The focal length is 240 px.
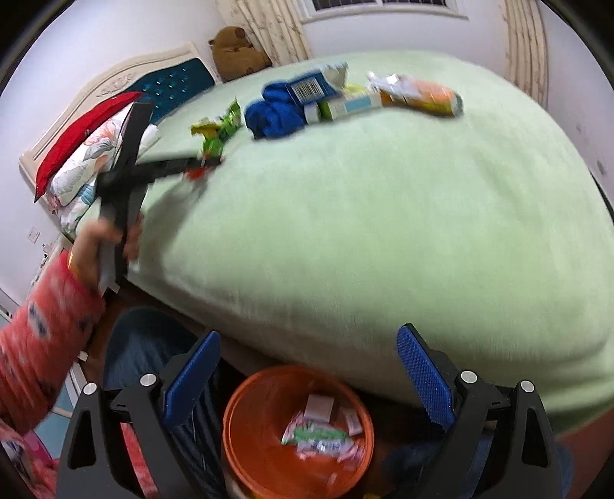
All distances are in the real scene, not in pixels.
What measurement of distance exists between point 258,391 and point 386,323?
0.317 m

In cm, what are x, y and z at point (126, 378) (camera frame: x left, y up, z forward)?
(23.4, -14.4, 21.1)

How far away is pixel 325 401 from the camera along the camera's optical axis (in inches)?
17.21

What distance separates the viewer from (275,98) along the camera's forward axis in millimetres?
276

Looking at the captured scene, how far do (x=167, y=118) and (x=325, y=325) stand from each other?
6.406ft

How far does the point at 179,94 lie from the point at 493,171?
2112 millimetres

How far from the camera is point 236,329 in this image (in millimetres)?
287

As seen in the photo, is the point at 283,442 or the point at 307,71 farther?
the point at 307,71

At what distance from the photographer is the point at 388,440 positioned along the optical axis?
39.8 centimetres

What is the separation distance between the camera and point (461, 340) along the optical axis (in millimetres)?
111

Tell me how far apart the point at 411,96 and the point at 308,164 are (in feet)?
0.656

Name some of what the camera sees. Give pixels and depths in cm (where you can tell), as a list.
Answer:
- orange bin [246, 453]: 31.5 cm
- brown plush bear [238, 50]
- snack bag [219, 133]: 34.8 cm

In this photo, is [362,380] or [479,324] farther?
[362,380]

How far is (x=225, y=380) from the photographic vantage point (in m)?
0.381

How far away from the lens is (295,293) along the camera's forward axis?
0.524 ft

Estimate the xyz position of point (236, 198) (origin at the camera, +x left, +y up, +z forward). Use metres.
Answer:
(0.073, 0.069, 0.226)

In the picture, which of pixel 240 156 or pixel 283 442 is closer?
pixel 240 156

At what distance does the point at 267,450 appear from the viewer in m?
0.365
